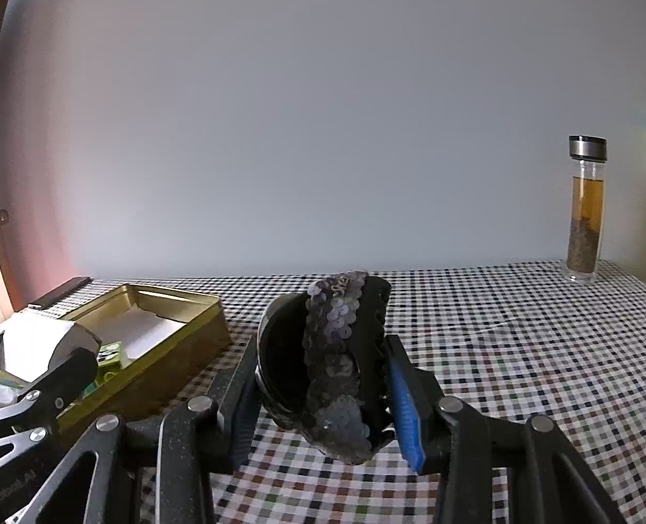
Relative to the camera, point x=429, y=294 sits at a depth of 397 millimeters.
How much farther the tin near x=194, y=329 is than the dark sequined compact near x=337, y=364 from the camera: 181 millimeters.
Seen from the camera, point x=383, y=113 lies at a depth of 421 millimeters.
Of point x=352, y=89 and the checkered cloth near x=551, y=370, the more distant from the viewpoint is point x=352, y=89.
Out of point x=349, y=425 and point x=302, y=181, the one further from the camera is point x=302, y=181.
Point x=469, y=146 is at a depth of 415 millimeters.
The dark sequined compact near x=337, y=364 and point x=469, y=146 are 435 millimeters apart.
